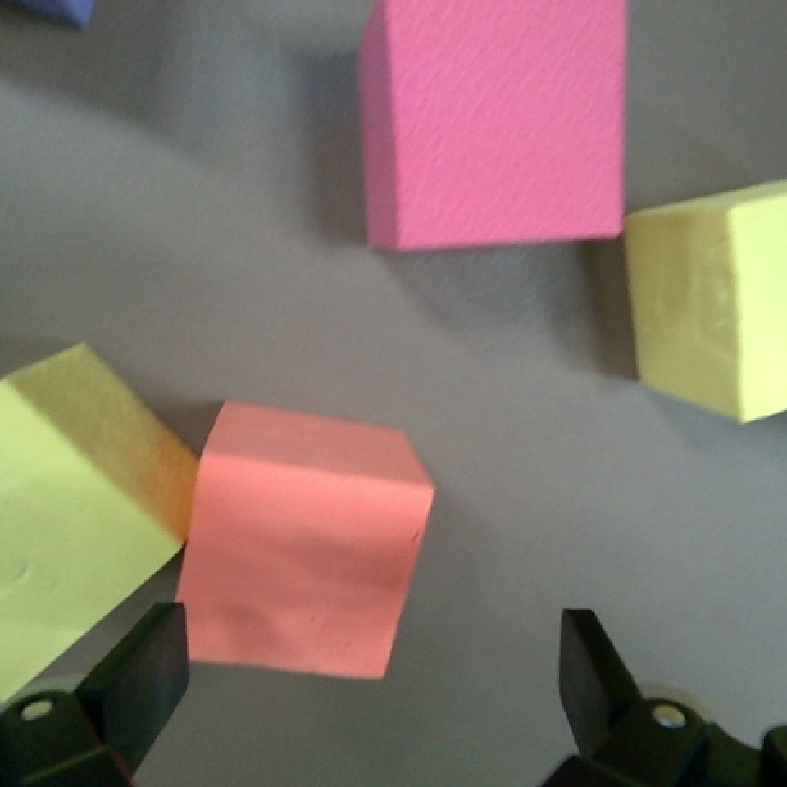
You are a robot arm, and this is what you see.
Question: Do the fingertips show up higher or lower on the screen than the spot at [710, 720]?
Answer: higher

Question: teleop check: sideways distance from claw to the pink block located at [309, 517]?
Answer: left: 17 millimetres

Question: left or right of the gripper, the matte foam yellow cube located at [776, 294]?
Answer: right

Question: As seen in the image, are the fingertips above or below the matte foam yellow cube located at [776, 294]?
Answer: below

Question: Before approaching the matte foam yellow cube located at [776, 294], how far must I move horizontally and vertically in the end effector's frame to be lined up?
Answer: right: 112 millimetres, up: 91 millimetres

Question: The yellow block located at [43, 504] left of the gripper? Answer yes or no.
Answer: yes

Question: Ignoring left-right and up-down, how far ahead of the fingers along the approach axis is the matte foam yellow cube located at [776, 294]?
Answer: 21 millimetres

